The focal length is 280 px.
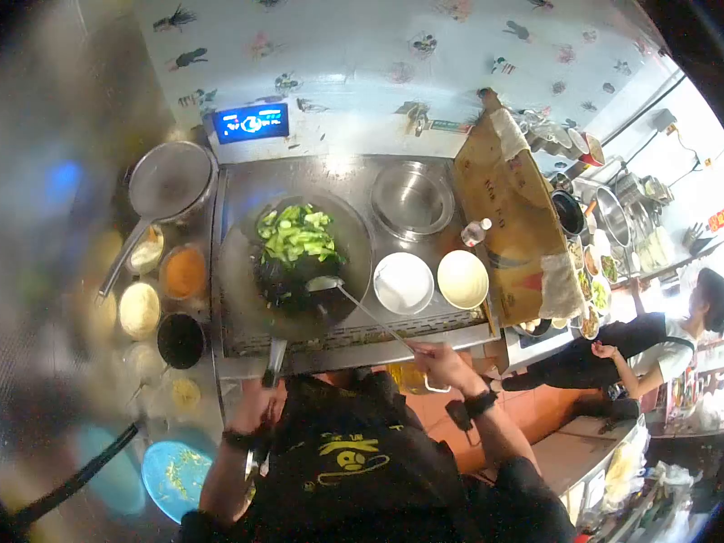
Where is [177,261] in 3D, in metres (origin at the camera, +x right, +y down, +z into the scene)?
(-0.553, -0.031, 0.699)

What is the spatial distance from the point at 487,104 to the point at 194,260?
1.094 meters

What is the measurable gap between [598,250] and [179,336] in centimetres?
185.7

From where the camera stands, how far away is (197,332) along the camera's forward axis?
680 millimetres

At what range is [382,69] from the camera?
68.9 centimetres

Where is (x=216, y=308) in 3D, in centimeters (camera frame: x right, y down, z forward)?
(-44.1, 11.2, 75.8)

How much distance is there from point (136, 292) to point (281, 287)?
0.505m

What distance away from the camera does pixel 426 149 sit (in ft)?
3.521

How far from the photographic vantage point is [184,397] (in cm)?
63.4

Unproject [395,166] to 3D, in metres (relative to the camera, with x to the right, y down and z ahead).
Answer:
(0.136, -0.420, 1.055)

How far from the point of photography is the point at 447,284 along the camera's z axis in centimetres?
87.3

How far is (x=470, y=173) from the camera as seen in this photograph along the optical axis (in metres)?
0.991

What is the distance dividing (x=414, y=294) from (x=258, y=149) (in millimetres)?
741

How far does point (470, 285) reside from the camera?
0.895 meters

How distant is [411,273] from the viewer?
0.885m

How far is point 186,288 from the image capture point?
0.704 m
